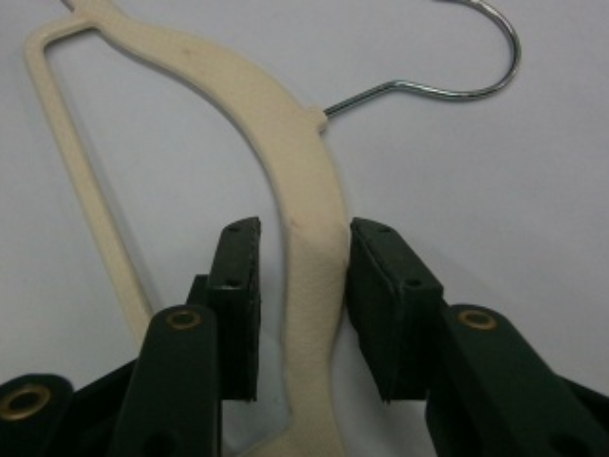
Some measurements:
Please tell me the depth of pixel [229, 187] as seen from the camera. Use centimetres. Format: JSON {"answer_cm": 12.0}
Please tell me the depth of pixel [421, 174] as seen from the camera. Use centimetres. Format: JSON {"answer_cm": 12.4}
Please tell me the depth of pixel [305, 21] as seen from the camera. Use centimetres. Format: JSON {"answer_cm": 14.5}
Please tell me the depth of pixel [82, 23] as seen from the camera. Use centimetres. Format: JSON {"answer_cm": 13.6}
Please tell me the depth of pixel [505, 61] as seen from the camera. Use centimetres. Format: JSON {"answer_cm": 14.2}
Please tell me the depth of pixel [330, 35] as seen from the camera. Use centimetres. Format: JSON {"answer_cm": 14.4}
